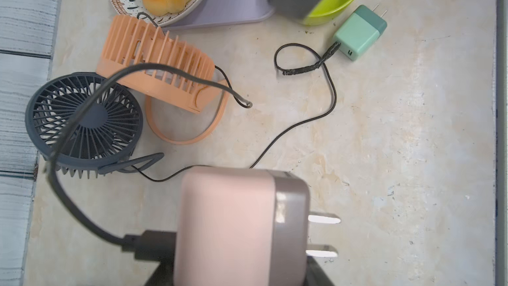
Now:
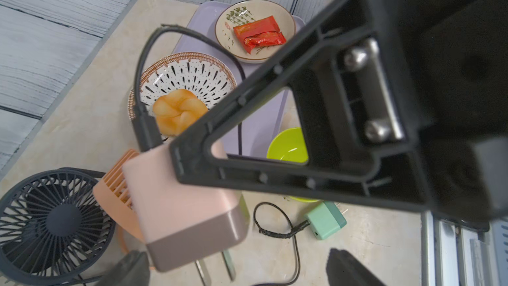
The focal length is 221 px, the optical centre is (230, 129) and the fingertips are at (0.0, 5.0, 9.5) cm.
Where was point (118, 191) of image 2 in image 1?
[129, 59]
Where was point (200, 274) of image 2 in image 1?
[235, 135]
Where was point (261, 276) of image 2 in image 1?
[295, 117]
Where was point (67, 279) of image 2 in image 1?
[118, 158]
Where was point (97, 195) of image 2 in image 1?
[109, 74]
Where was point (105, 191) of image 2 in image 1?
[115, 67]
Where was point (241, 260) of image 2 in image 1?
[271, 109]
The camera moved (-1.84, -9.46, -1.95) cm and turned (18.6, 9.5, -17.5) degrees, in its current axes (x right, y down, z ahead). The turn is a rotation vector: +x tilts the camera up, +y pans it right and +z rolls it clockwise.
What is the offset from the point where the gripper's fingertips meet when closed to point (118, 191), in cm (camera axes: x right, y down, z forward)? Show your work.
Same point in image 1: (129, 59)
Lens distortion: small
With the camera's turn undone = (129, 59) rotated by (-18.6, -9.5, 17.5) degrees = (107, 97)
Shift in y = 97 - 191 = -94 px
Pixels from centre = 97 - 129 = -32 px
Depth = (focal length * move down - pixels from centre * move ahead) / shift = (221 * (-9.46) - (-32) * (-1.95)) / (-94) = (-2090.66 - 62.4) / (-94) = -2153.06 / (-94) = 22.9 cm
Right of the camera ≈ -11.6 cm
Down from the camera ≈ 6.0 cm
From the fingertips = (right, down, depth) - fingertips = (-11.6, 6.0, 22.9) - (0.0, 5.0, 9.5) = (-11.6, 1.0, 13.4) cm
Would the fingertips close on that exact spot? no
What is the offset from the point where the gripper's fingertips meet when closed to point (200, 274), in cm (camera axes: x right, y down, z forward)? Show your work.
Same point in image 1: (235, 135)
Lens distortion: small, but non-square pixels can throw off triangulation
Depth by eye ≈ 31.2 cm
Right of the camera ≈ -4.2 cm
Down from the camera ≈ 19.2 cm
From the fingertips = (right, down, depth) - fingertips = (-4.2, 19.2, 31.2) - (0.0, 5.0, 9.5) = (-4.2, 14.2, 21.7) cm
Would the fingertips close on that exact spot? no
